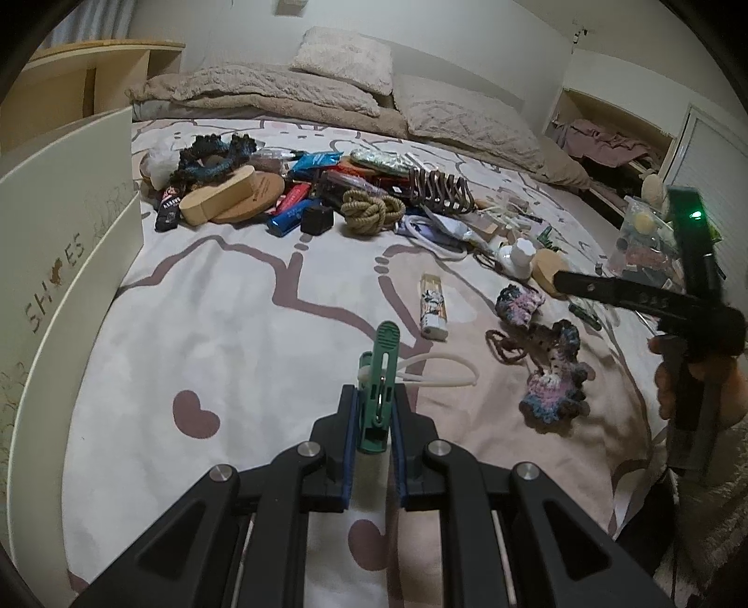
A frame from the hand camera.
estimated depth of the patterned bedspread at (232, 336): 16.1 cm
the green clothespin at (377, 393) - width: 1.4 cm
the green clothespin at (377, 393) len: 5.4 cm
